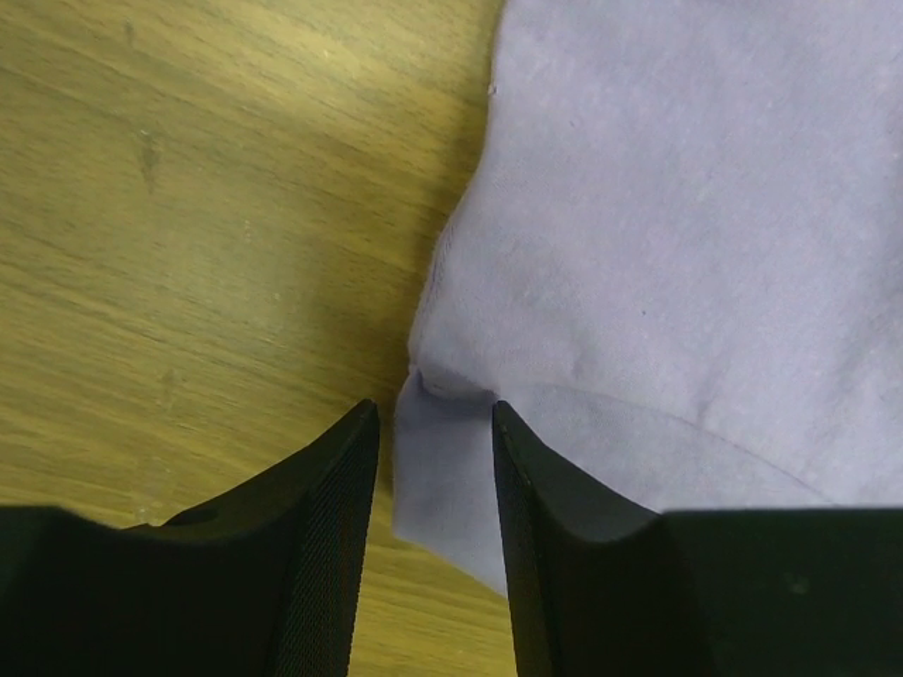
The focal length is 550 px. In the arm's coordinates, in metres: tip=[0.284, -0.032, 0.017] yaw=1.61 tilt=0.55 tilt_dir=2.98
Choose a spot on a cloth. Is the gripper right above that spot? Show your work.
Cloth: pixel (669, 261)
Spot straight below the gripper: (429, 404)
Error right in the picture ≈ 0.066 m
Error up in the picture ≈ 0.039 m
Picture right, in the arm's axes = (cos(yaw), sin(yaw)) = (cos(1.61), sin(1.61)) = (-0.039, 0.999)
Picture up, in the arm's axes = (-sin(yaw), cos(yaw)) = (-0.999, -0.039)
Move = error right × picture right + error up × picture up = 0.066 × (-0.039, 0.999) + 0.039 × (-0.999, -0.039) = (-0.042, 0.064) m
Goal = tip + move = (0.284, -0.032) + (-0.042, 0.064) = (0.242, 0.032) m
Distance to move = √((-0.042)² + 0.064²) = 0.077 m
Lined up (within 0.02 m)? 0.077 ≥ 0.02, so no
